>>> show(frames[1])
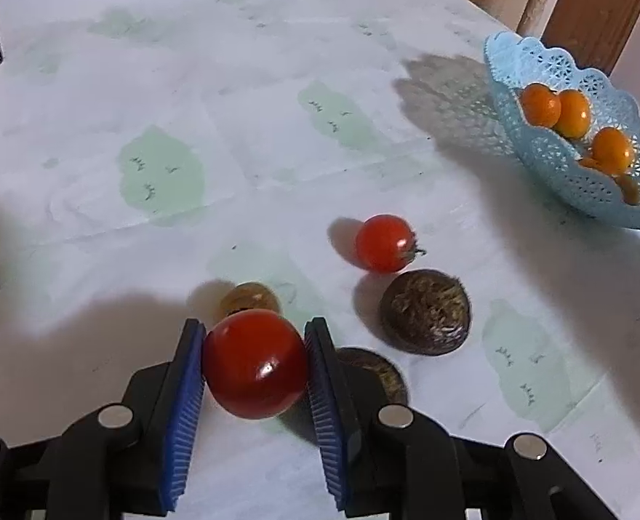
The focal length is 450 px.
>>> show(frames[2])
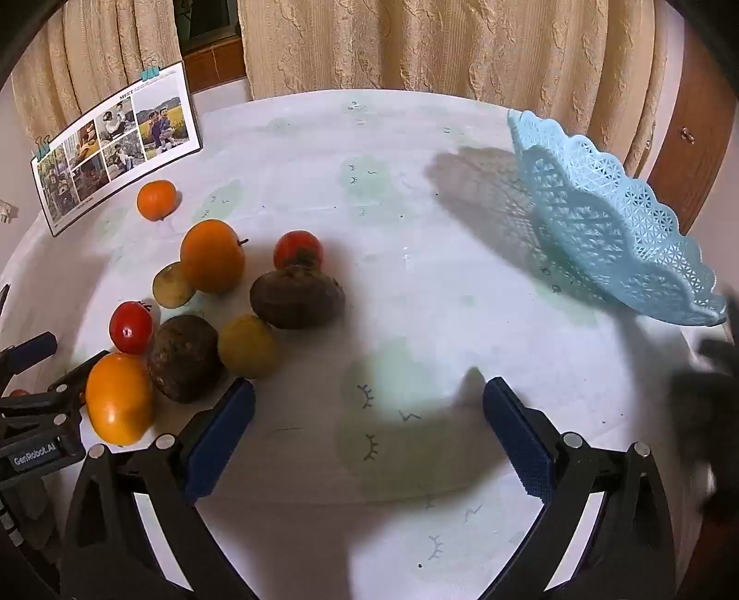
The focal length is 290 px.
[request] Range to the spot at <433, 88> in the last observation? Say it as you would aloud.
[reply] Fifty-four centimetres
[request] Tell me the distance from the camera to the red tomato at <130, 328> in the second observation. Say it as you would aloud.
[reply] Eleven centimetres
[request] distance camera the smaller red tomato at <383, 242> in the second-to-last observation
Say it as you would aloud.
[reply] Twenty centimetres
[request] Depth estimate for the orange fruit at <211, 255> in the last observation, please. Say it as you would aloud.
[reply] Twelve centimetres
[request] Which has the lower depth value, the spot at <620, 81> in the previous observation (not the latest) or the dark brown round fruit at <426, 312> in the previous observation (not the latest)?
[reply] The dark brown round fruit at <426, 312> in the previous observation (not the latest)
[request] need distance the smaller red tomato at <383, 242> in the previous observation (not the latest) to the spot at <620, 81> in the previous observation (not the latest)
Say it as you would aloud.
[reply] Two hundred fifty-nine centimetres
